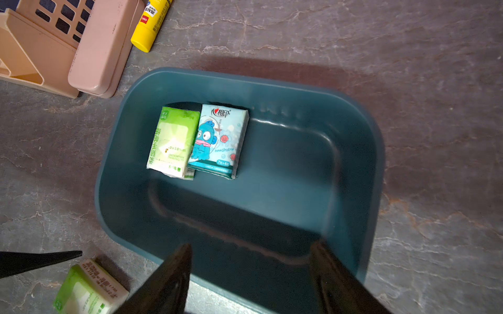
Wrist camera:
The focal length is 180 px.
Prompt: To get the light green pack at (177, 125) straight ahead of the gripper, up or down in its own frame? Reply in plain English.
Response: For pointing at the light green pack at (177, 125), the required vertical shift in the gripper's own frame is up.

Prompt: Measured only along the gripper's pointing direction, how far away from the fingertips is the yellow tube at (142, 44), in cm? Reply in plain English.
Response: Depth-wise, along the approach, the yellow tube at (142, 44) lies in front of the fingers by 23.3 cm.

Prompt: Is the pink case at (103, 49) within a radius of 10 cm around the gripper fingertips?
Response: No

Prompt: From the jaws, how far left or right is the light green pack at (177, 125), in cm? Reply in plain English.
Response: With respect to the gripper tips, the lateral displacement of the light green pack at (177, 125) is 8.3 cm left.

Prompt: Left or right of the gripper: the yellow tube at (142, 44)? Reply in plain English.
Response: Relative to the end effector, the yellow tube at (142, 44) falls on the left.

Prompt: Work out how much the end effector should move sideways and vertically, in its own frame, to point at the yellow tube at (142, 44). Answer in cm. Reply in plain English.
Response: The in-plane displacement from the gripper axis to the yellow tube at (142, 44) amounts to 15.7 cm left and 10.7 cm up.

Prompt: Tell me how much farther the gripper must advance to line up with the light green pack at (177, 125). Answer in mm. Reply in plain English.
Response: To be level with the light green pack at (177, 125), the gripper must still advance 131 mm.

